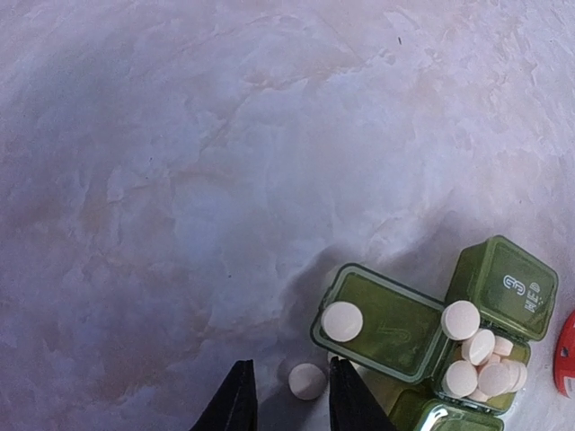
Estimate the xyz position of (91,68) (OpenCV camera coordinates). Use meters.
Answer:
(-0.089, -0.067, 0.114)

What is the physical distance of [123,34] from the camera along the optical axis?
119mm

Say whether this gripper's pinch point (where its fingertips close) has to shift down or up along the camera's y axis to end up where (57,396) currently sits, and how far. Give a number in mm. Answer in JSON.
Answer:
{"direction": "down", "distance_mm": 18}

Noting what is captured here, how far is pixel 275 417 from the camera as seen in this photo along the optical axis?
0.095 metres

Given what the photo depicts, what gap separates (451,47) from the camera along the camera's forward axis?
0.140 metres

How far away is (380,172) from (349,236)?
2.8cm

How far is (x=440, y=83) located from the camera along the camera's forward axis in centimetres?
13.2

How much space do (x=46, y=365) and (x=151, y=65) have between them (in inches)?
5.10

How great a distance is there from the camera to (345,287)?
0.096 metres

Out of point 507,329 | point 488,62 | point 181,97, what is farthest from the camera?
point 488,62

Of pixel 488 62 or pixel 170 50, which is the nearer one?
pixel 170 50

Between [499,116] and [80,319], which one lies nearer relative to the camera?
[80,319]

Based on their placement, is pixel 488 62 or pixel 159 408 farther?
pixel 488 62

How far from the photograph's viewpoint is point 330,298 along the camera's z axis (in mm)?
95

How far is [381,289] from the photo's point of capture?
0.096m

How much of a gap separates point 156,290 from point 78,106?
0.280 feet

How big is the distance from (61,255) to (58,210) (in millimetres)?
17

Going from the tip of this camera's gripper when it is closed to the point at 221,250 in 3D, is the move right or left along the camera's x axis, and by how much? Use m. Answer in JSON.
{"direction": "left", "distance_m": 0.024}

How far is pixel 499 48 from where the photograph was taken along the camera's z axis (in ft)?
0.484

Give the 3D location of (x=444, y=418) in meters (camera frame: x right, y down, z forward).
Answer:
(0.049, 0.064, 0.078)

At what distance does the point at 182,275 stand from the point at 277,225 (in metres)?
0.036

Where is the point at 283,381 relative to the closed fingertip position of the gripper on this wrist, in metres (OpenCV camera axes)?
(-0.003, 0.005, 0.004)

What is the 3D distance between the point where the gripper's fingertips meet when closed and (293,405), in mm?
15

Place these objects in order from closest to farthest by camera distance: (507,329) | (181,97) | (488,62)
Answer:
(507,329) → (181,97) → (488,62)

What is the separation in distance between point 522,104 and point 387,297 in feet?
0.468

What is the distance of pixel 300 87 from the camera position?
0.122 m

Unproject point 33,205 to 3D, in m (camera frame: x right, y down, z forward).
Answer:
(-0.102, -0.004, 0.099)
